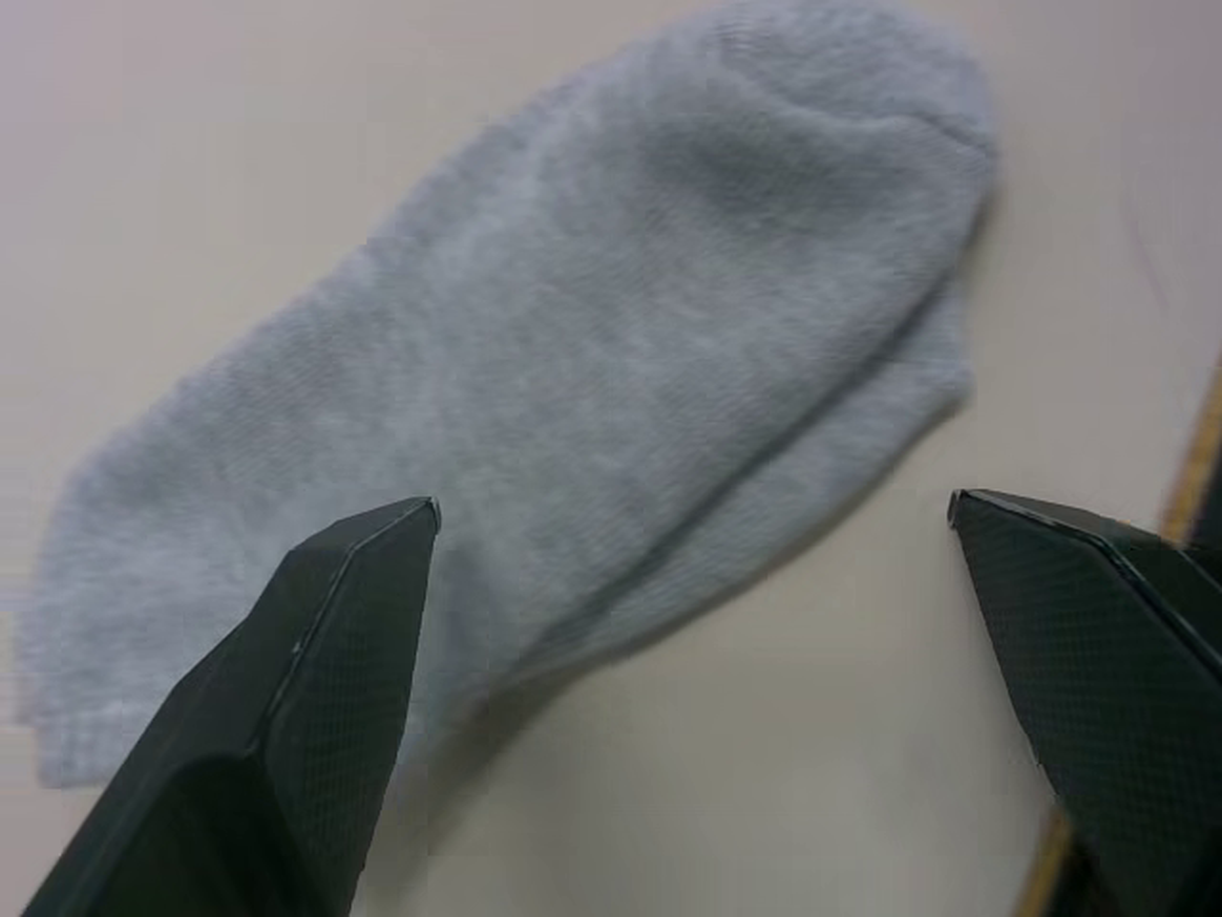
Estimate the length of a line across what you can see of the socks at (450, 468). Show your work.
Actual span ≈ 16.9 cm
Edge pixels: (38, 744), (991, 108)
Span in pixels = √((991 − 38)² + (744 − 108)²) = 1146 px
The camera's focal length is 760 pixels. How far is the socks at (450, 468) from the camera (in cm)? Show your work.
Depth = focal length × actual span ÷ span in pixels = 760 × 16.9 ÷ 1146 = 11.2 cm
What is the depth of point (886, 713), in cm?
10.1
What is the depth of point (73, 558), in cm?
12.2
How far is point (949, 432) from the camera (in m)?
0.106
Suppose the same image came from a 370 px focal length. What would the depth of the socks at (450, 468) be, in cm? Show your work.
Depth = focal length × actual span ÷ span in pixels = 370 × 16.9 ÷ 1146 = 5.5 cm
